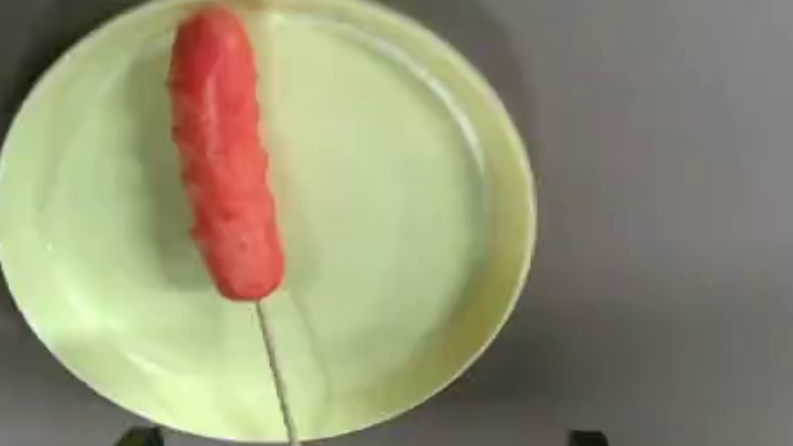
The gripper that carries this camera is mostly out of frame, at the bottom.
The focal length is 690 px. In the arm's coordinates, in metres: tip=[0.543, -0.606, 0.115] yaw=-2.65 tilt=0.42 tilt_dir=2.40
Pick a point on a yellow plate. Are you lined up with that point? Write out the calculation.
Yellow plate: at (385, 212)
Spot straight below the gripper: (342, 203)
Offset right in the image ≈ 0.016 m
Offset up in the image ≈ -0.005 m
Image right, in the arm's axes = (cos(yaw), sin(yaw)) = (cos(-2.65), sin(-2.65)) = (-0.882, -0.472)
Image up, in the arm's axes = (-sin(yaw), cos(yaw)) = (0.472, -0.882)
Move = offset right · image right + offset up · image up = 0.016 · (-0.882, -0.472) + (-0.005) · (0.472, -0.882) = (-0.016, -0.003) m
New position = tip + move = (0.543, -0.606) + (-0.016, -0.003) = (0.527, -0.609) m
Distance to move = √((-0.016)² + (-0.003)²) = 0.016 m
Lined up (within 0.02 m)? 0.016 < 0.02, so yes
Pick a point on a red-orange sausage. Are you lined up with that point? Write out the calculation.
Red-orange sausage: at (226, 152)
Spot straight below the gripper: (342, 203)
Offset right in the image ≈ -0.035 m
Offset up in the image ≈ 0.036 m
Image right, in the arm's axes = (cos(yaw), sin(yaw)) = (cos(-2.65), sin(-2.65)) = (-0.882, -0.472)
Image up, in the arm's axes = (-sin(yaw), cos(yaw)) = (0.472, -0.882)
Move = offset right · image right + offset up · image up = -0.035 · (-0.882, -0.472) + 0.036 · (0.472, -0.882) = (0.048, -0.015) m
New position = tip + move = (0.543, -0.606) + (0.048, -0.015) = (0.591, -0.621) m
Distance to move = √(0.048² + (-0.015)²) = 0.050 m
Lined up (within 0.02 m)? 0.050 ≥ 0.02, so no
